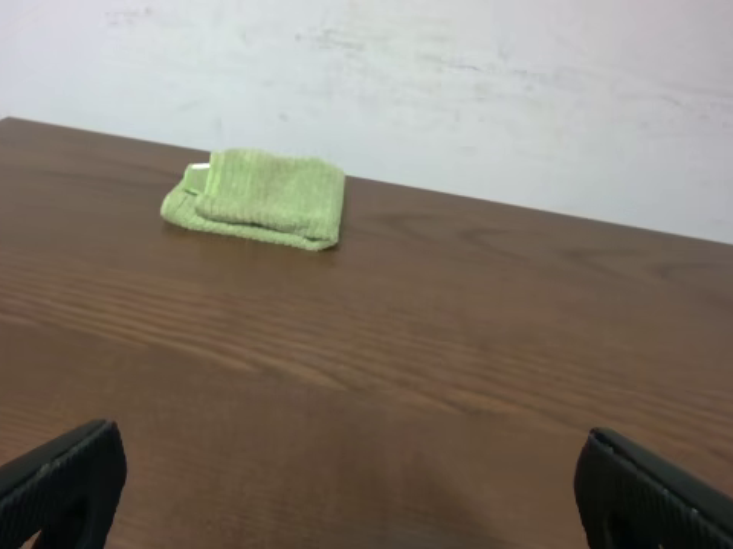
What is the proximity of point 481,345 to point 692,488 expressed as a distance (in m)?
0.320

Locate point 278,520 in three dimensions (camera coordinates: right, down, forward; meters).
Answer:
(-0.045, 0.126, 0.250)

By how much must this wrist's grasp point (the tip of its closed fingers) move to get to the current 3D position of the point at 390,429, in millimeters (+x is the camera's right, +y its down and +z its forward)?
(19, 62, 212)

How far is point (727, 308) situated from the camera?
0.482m

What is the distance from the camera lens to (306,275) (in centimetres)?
43.1

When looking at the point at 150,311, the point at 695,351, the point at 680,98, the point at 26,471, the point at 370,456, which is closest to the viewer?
the point at 26,471

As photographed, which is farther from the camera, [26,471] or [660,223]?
[660,223]

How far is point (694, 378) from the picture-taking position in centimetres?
38.8

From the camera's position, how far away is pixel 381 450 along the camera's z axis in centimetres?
29.3

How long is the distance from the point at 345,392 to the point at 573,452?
14.7 centimetres

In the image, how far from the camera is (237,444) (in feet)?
0.927

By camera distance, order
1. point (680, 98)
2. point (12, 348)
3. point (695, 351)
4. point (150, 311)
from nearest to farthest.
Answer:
point (12, 348), point (150, 311), point (695, 351), point (680, 98)

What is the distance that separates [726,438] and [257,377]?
318mm

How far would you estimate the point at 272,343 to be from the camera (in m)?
0.356

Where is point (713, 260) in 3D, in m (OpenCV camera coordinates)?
(0.389, -0.016, 0.567)

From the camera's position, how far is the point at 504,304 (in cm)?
43.7

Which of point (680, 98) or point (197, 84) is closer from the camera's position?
point (680, 98)

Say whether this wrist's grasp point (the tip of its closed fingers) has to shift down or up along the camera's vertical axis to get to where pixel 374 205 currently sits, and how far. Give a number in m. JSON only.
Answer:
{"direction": "up", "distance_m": 0.113}

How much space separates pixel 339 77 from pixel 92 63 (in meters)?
0.336

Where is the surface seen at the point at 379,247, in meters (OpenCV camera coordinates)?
(0.012, -0.026, 0.488)

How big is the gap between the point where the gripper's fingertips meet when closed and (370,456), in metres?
0.208

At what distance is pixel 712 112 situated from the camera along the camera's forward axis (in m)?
0.574

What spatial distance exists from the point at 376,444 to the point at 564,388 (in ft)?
0.493

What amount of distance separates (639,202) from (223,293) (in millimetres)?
528

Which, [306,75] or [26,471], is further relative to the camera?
[306,75]

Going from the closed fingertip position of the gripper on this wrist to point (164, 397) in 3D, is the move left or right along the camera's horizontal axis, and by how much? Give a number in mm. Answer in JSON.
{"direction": "left", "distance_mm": 121}

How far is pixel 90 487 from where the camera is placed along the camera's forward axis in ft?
0.272
